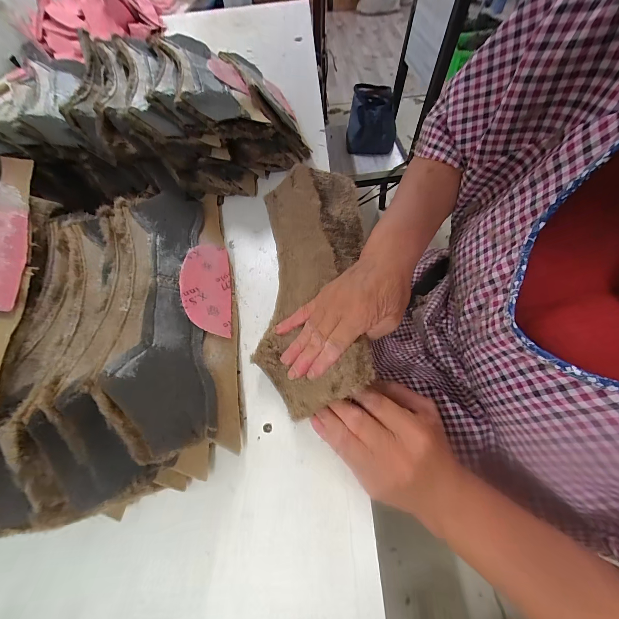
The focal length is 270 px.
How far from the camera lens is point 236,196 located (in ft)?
1.459

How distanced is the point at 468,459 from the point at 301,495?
193mm

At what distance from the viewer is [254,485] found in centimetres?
23.8

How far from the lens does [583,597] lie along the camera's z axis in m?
0.189

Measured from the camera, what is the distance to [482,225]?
0.889ft

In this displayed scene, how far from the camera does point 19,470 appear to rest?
19.3 centimetres

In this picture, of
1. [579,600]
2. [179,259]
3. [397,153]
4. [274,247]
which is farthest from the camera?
[397,153]

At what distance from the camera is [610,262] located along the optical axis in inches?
7.87

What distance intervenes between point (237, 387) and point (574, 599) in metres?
0.299

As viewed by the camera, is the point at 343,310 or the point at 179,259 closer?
the point at 343,310

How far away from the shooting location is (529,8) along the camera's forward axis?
8.97 inches

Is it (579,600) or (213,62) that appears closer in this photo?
(579,600)

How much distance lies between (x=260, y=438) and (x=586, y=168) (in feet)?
1.085

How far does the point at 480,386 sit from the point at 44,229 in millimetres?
507

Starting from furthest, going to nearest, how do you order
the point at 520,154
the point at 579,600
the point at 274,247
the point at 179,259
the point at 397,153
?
the point at 397,153
the point at 274,247
the point at 179,259
the point at 520,154
the point at 579,600

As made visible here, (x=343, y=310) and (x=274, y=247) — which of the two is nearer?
(x=343, y=310)

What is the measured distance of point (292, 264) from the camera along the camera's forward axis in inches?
13.43

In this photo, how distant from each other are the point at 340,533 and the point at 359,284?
0.680 feet

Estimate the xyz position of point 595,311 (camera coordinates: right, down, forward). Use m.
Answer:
(0.213, 0.001, 0.202)

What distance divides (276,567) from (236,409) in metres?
0.122

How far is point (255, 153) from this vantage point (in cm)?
42.4

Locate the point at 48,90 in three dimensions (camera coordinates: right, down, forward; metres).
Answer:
(-0.423, -0.355, 0.439)

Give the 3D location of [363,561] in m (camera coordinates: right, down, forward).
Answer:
(0.041, 0.190, 0.205)
